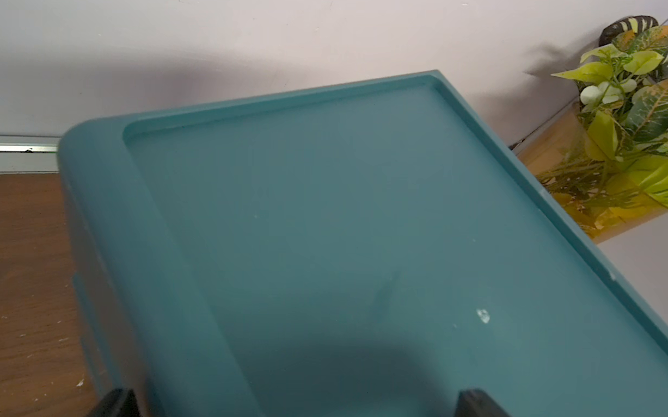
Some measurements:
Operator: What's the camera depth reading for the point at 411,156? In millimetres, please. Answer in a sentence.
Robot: The range from the camera to the point at 411,156 is 163 millimetres.
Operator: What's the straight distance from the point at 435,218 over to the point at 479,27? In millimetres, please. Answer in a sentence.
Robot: The distance of the point at 435,218 from the point at 479,27 is about 337 millimetres.
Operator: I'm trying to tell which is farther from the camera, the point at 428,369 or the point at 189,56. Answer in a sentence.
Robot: Between the point at 428,369 and the point at 189,56, the greater distance from the camera belongs to the point at 189,56.
